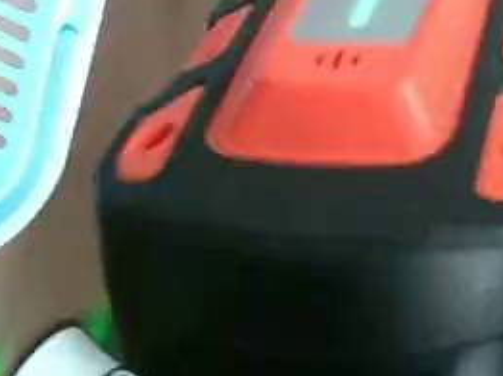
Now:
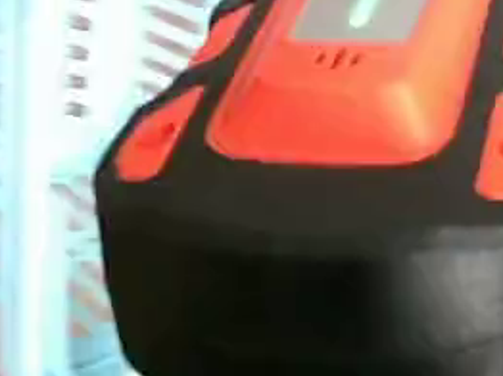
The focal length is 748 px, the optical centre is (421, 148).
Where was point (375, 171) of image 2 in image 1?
on the gripper
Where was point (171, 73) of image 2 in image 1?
out of view
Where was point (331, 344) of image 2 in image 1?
on the gripper
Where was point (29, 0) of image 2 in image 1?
out of view
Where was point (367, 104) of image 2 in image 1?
moved
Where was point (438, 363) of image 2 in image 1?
on the gripper
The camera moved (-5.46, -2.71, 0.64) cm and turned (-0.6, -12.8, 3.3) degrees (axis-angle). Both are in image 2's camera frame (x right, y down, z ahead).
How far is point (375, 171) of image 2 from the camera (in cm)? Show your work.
Same point in image 1: it moves with the camera, so can't triangulate
Depth ≈ 8.6 cm
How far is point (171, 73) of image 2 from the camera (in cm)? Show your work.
Same point in image 1: out of view, so can't triangulate
Depth ≈ 52.6 cm
